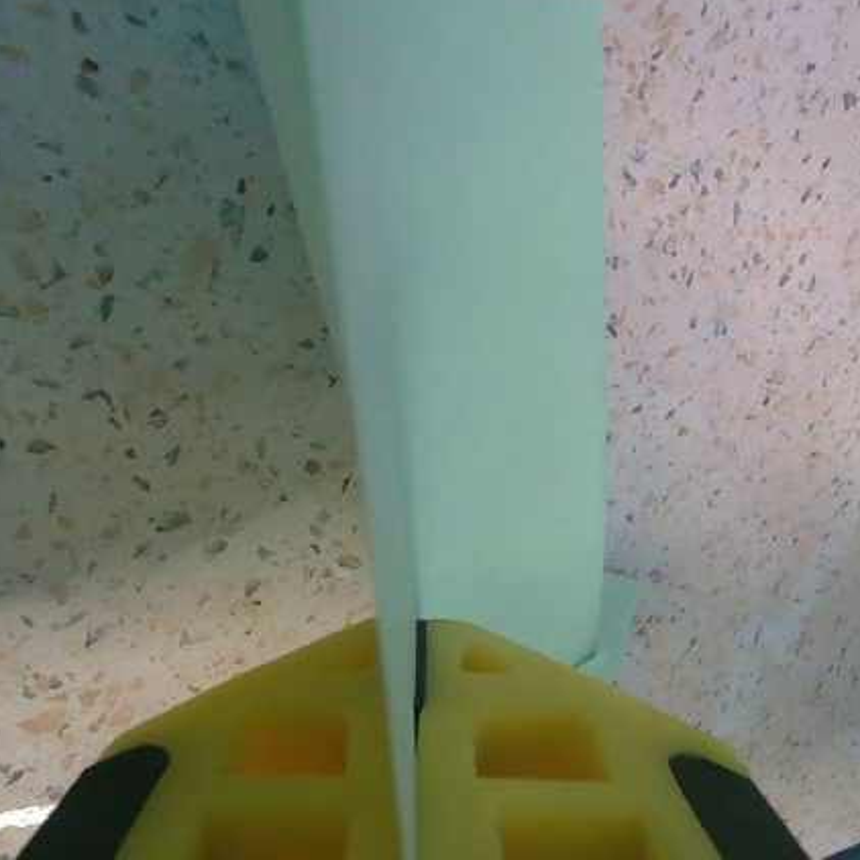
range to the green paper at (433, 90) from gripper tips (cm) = 7
